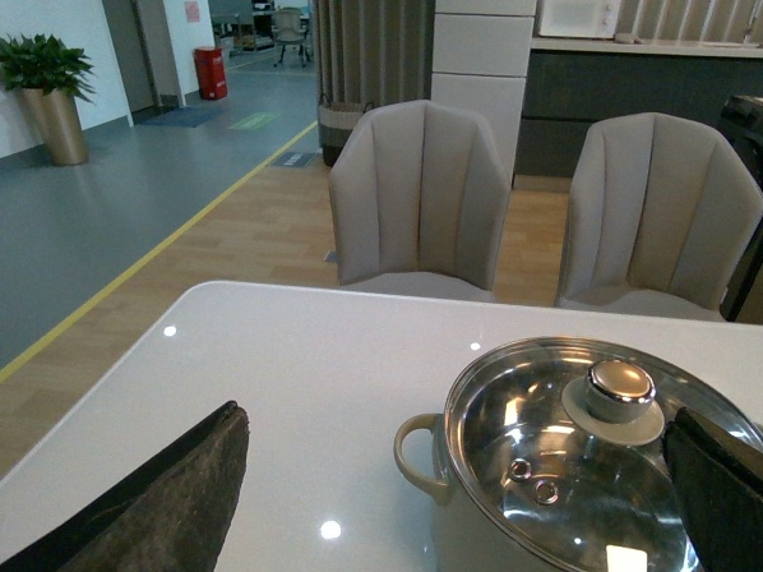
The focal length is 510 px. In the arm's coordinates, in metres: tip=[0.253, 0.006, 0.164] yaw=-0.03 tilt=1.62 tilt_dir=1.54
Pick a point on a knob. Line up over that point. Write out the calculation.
Knob: at (622, 390)
Spot straight below the gripper: below the picture
Offset right in the picture ≈ 0.141 m
Offset up in the picture ≈ 0.198 m
Picture right, in the arm's axes = (cos(yaw), sin(yaw)) = (cos(-0.03), sin(-0.03)) = (1.000, -0.030)
Picture up, in the arm's axes = (-sin(yaw), cos(yaw)) = (0.030, 1.000)
Move = offset right × picture right + offset up × picture up = 0.141 × (1.000, -0.030) + 0.198 × (0.030, 1.000) = (0.147, 0.194) m
Target = tip + move = (0.253, 0.006) + (0.147, 0.194) = (0.400, 0.200) m
Distance to move = √(0.147² + 0.194²) = 0.243 m
Lined up before moving (within 0.02 m)? 0.243 ≥ 0.02, so no
